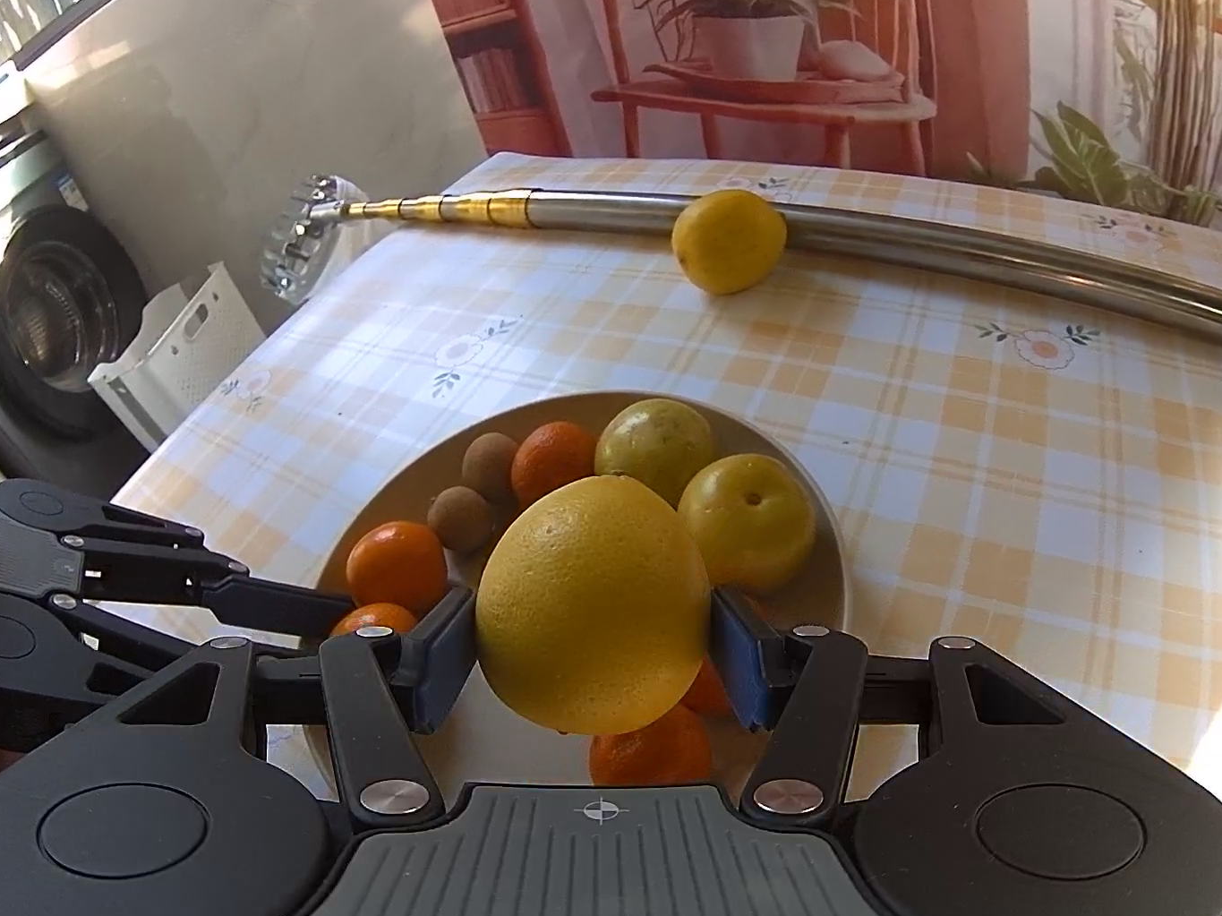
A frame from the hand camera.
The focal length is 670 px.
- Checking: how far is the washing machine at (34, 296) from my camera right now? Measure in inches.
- Looks like 42.0 in.
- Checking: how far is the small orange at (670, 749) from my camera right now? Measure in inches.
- Looks like 6.5 in.
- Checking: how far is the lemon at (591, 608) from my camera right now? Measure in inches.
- Looks like 4.5 in.
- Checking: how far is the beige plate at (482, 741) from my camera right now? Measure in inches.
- Looks like 8.3 in.
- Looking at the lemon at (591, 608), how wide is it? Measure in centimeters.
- Looks like 4.4 cm.
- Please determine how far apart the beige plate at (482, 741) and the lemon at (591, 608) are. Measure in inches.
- 5.0 in or so.
